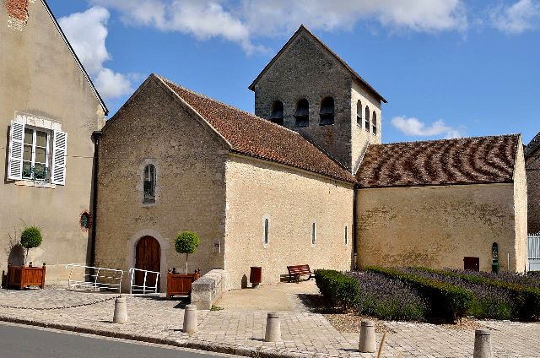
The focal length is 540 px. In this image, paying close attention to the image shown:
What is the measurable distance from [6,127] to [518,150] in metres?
20.6

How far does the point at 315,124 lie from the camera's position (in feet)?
87.9

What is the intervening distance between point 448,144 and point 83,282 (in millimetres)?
18008

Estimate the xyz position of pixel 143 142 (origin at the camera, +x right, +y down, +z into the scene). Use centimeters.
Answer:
(-430, -124, 1822)

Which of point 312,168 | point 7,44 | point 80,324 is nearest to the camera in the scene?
point 80,324

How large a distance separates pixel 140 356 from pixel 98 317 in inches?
151

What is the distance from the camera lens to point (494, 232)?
72.8ft

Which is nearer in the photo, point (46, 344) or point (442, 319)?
point (46, 344)

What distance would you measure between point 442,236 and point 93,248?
14.3 m

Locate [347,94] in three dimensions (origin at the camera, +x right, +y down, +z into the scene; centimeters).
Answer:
(374, -407, 2608)

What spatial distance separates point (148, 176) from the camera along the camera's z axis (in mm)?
18125

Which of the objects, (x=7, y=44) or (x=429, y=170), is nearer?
(x=7, y=44)

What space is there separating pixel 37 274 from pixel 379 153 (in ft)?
58.1

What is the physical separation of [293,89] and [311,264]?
10.0 metres

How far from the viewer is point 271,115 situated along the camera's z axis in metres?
27.8

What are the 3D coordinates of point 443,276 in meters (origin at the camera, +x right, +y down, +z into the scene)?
(5.37, 3.02, 16.67)

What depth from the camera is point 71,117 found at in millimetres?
18078

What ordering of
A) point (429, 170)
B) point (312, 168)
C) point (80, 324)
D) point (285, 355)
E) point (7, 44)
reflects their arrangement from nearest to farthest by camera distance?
point (285, 355) < point (80, 324) < point (7, 44) < point (312, 168) < point (429, 170)

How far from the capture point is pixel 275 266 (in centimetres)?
1866

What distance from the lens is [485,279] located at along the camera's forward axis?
1608cm

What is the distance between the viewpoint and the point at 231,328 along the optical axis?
1063 centimetres

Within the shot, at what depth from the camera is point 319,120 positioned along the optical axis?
1053 inches

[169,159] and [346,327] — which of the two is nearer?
[346,327]
